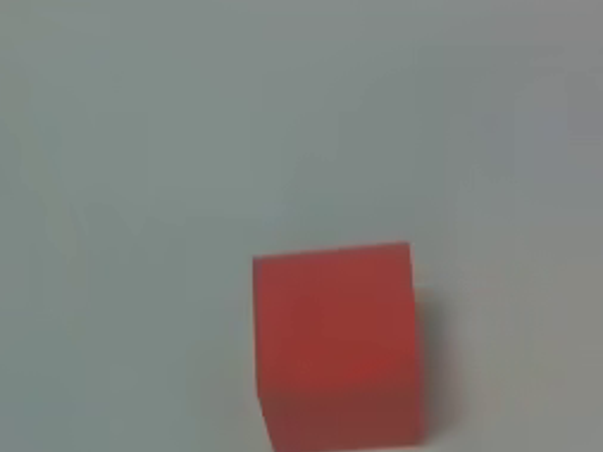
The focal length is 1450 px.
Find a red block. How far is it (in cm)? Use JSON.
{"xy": [334, 312], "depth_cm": 35.6}
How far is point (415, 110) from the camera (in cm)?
42.5
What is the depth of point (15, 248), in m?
0.428
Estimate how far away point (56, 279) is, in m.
0.420
